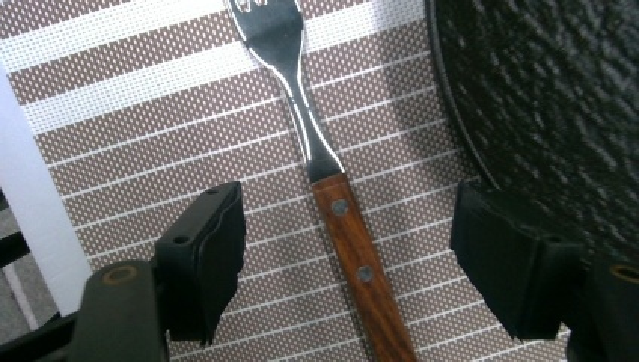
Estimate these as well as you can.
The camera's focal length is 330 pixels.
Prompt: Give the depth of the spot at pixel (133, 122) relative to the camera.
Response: about 122mm

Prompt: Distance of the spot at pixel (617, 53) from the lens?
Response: about 114mm

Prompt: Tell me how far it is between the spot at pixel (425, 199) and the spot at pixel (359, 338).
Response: about 67mm

